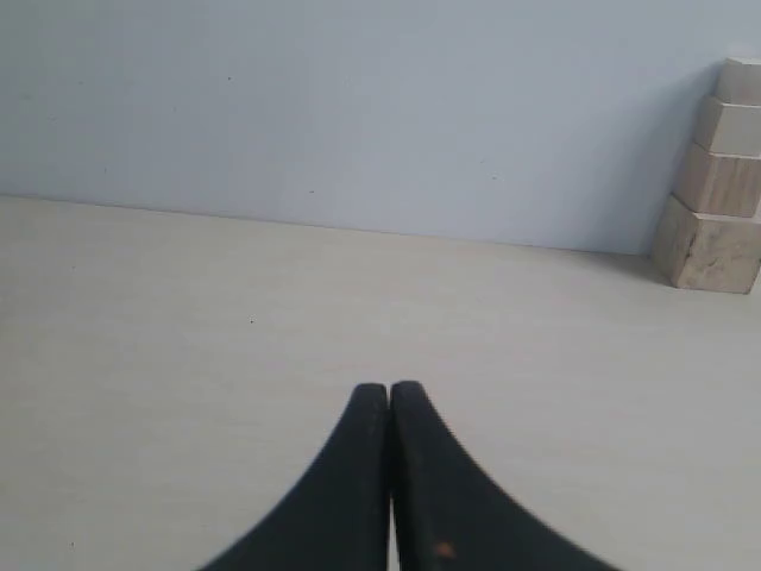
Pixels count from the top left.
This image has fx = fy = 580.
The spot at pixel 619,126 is 15.0 cm above the table.
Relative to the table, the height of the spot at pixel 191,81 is 15.5 cm.
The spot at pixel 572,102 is 17.0 cm above the table.
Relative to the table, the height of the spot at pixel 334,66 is 18.5 cm.
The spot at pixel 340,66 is 18.5 cm above the table.
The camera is 28.8 cm above the table.
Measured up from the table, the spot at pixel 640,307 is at 0.0 cm.
